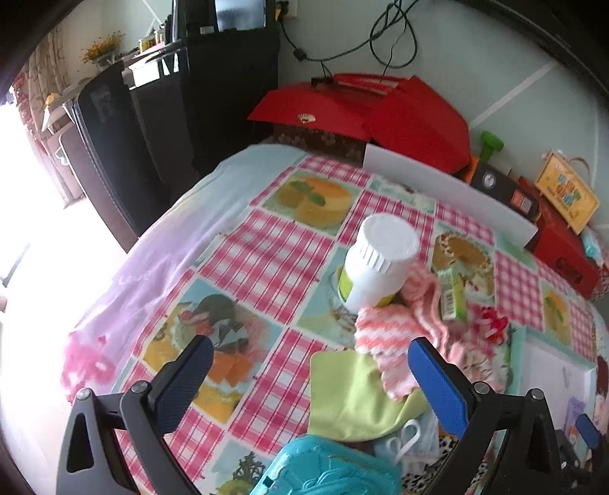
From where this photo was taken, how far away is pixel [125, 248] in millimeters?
659mm
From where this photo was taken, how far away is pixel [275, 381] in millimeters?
199mm
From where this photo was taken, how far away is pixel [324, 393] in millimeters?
192mm
